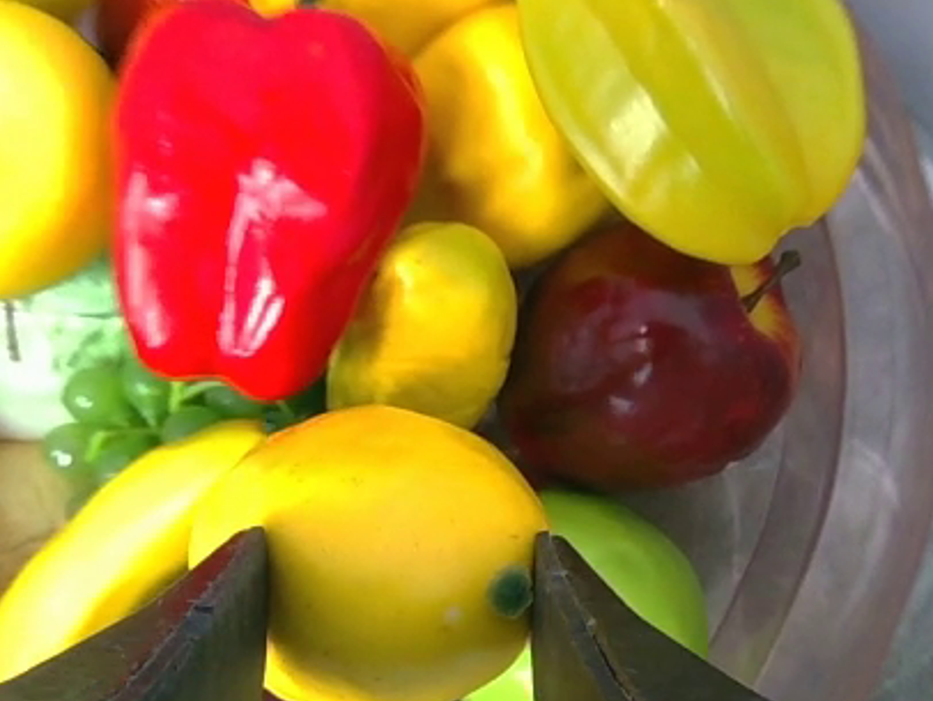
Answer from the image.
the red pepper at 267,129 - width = 6.3 centimeters
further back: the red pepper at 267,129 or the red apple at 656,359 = the red apple
